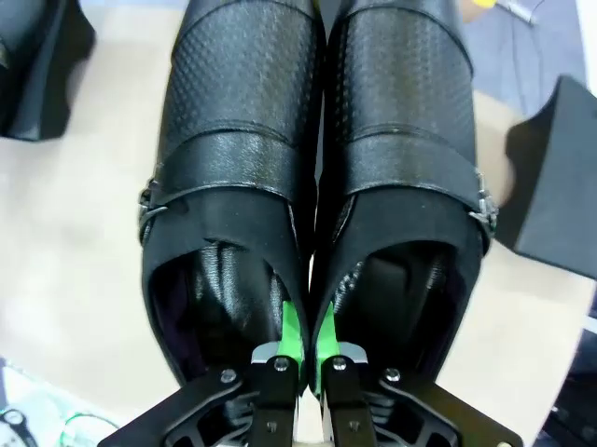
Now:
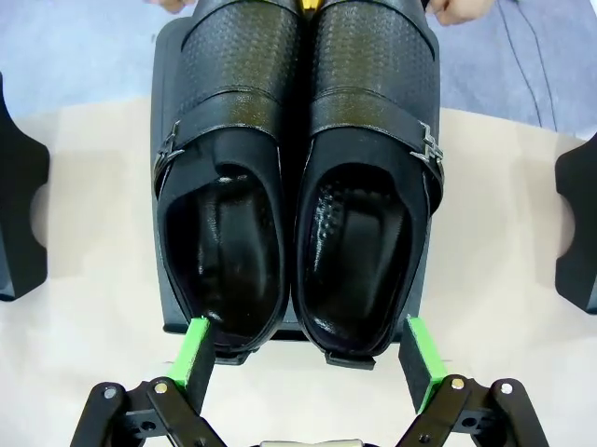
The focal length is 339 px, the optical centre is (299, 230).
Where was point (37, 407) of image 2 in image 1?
[16, 259]
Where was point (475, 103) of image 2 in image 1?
hidden
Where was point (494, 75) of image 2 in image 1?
[493, 85]
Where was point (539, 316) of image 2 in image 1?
hidden
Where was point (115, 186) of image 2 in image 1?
[148, 70]
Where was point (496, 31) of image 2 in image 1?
[505, 47]
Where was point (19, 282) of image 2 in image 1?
[44, 129]
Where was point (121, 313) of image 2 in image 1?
[124, 170]
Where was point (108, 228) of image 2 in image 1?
[133, 101]
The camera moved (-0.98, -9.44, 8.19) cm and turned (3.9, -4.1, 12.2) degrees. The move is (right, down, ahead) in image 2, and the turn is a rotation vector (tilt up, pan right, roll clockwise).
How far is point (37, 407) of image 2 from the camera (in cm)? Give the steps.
Match in image 1: (16, 259)
Lens distortion: too large to triangulate
Depth ≈ 33.0 cm
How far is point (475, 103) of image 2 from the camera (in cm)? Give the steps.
Match in image 1: hidden, so can't triangulate
Depth ≈ 114.1 cm
